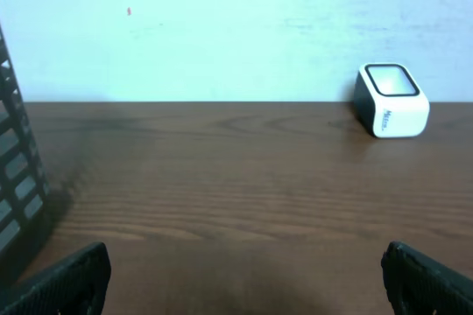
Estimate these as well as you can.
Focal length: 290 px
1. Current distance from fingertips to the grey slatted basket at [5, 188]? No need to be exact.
23 centimetres from the fingertips.
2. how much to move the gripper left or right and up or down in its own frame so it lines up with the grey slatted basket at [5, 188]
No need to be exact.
Shift 19 centimetres left and 5 centimetres down.
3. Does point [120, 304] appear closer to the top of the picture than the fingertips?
No.
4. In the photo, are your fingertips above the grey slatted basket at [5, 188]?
No.
